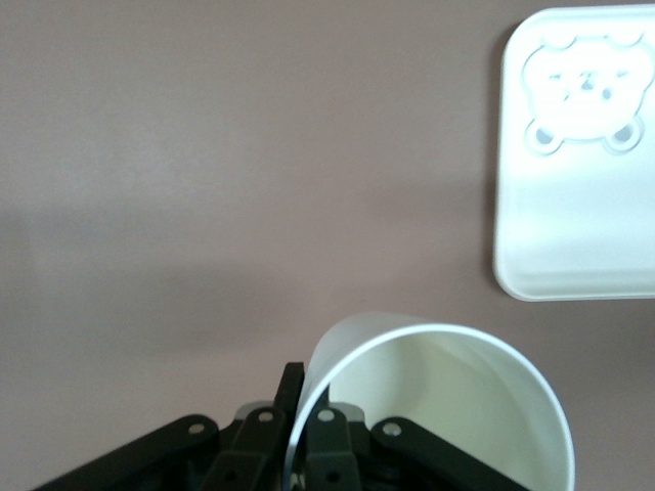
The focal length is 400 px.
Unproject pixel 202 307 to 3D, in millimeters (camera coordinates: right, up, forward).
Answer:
(-111, -50, 342)

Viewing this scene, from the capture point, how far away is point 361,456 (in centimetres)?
10.8

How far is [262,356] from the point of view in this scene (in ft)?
1.147

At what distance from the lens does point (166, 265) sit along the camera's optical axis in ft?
1.102

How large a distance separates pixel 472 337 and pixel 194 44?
0.949 ft

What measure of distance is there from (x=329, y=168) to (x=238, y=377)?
200 mm

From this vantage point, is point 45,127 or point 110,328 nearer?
point 45,127

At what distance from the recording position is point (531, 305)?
0.339m

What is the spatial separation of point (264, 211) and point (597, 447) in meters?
0.370

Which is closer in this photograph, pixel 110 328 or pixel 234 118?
pixel 234 118

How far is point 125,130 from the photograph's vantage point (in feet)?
1.037

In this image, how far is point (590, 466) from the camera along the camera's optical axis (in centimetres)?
36.6

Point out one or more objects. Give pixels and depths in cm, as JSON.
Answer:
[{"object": "smooth white cup", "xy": [440, 409], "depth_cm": 21.5}]

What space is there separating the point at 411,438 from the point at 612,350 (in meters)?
0.332

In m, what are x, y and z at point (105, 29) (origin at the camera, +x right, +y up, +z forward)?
(-0.173, 0.170, 0.303)

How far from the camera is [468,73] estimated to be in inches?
12.05

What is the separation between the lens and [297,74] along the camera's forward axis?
30.8 cm
